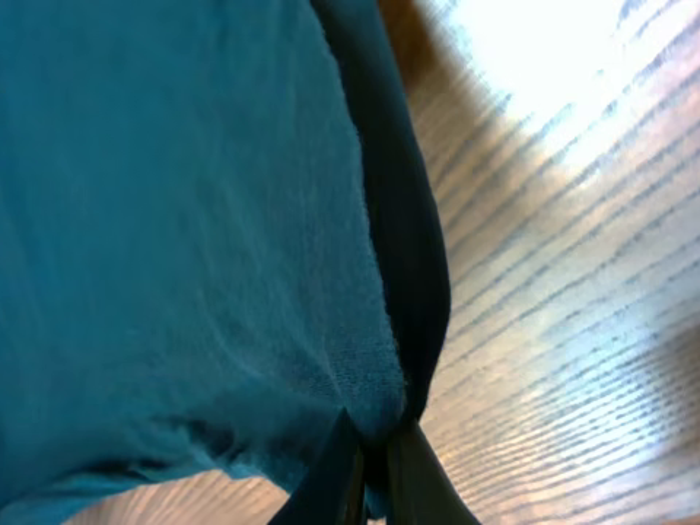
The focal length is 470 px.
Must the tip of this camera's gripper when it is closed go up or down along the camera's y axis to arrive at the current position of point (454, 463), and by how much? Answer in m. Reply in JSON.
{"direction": "down", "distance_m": 0.068}

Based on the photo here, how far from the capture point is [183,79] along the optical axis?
235 millimetres

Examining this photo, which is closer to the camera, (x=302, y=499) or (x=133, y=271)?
(x=302, y=499)

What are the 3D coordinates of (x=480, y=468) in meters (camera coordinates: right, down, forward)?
(0.065, 0.103, 0.232)

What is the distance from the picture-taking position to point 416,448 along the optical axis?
0.237 feet

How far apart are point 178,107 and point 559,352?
21.5 cm

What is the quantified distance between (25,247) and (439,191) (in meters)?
0.324

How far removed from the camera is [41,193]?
0.325m

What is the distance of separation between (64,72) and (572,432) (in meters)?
0.321

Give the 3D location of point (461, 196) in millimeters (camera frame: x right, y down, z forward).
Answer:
(45, -27, 189)

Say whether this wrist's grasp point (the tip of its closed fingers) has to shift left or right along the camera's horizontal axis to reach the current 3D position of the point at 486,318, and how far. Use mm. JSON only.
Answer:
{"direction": "right", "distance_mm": 54}

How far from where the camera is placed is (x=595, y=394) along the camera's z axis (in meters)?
0.191

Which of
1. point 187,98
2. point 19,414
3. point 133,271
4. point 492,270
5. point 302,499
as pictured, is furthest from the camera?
point 19,414

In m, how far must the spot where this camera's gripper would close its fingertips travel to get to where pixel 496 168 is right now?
0.121

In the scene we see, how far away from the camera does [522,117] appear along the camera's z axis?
0.552 ft

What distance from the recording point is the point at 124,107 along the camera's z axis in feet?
0.858

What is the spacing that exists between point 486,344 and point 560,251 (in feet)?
0.177

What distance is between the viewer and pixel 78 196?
0.309 metres

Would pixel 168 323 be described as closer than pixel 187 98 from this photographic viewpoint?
No

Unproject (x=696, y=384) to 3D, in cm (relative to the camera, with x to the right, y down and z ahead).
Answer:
(13.1, 4.6, 17.1)

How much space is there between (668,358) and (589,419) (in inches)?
1.68

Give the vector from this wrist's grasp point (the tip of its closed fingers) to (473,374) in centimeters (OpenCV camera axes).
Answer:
(5.2, 1.7, 12.1)

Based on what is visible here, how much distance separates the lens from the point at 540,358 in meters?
0.197

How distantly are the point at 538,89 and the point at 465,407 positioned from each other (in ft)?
0.473

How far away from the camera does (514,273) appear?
19.0 cm

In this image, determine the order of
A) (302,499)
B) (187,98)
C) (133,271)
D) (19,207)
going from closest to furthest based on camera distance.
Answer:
(302,499), (187,98), (133,271), (19,207)

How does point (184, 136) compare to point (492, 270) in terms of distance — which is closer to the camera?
point (492, 270)
